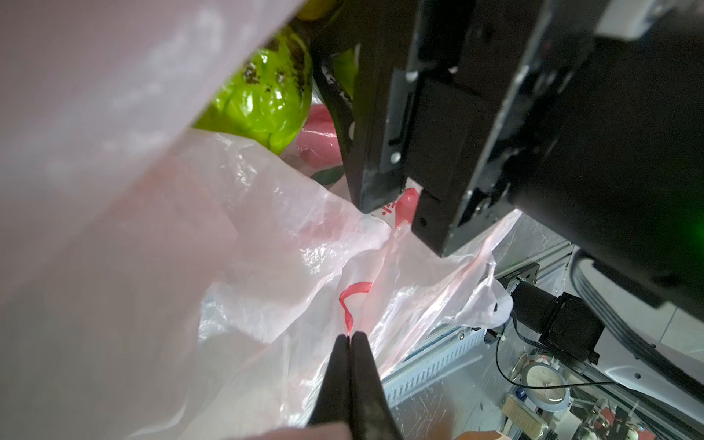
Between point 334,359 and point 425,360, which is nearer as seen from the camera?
point 334,359

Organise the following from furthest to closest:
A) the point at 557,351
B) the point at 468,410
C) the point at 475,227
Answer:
the point at 468,410
the point at 557,351
the point at 475,227

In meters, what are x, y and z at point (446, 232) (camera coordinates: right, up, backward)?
(0.027, -0.006, -0.071)

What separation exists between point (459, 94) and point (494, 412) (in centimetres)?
81.1

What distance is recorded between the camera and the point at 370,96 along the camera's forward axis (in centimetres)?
6.9

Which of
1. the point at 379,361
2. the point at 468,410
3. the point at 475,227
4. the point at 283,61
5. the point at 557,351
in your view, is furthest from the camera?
the point at 468,410

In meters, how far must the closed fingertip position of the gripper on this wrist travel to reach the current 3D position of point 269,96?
0.10

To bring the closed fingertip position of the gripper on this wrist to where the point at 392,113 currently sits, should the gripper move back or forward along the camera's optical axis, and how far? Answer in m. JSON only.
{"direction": "back", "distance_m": 0.031}

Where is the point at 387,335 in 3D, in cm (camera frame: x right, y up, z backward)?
(2.5, -8.1, -17.1)

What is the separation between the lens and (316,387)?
0.17 m

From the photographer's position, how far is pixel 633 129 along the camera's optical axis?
0.167ft

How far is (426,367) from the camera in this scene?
1.186 ft

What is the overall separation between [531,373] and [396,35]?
802mm

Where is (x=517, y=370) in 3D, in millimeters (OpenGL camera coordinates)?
(410, -370, -607)

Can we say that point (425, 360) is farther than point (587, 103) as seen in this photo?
Yes

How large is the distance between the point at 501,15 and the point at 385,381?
1.176ft

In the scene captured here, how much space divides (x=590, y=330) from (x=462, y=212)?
41.1cm

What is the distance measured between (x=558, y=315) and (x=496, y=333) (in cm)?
14.0

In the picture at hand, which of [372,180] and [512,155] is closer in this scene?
[512,155]

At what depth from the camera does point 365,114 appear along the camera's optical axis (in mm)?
75

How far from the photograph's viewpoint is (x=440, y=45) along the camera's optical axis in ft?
0.18

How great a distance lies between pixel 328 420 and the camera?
58 mm

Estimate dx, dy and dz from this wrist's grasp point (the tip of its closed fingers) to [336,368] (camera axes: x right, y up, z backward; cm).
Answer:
(-0.4, 0.7, 2.1)

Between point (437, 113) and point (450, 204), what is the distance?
23mm

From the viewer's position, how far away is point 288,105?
0.10m

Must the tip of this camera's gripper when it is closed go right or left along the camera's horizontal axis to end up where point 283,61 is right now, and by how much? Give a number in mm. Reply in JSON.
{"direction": "left", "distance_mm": 27}

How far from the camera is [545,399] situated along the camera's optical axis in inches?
22.21
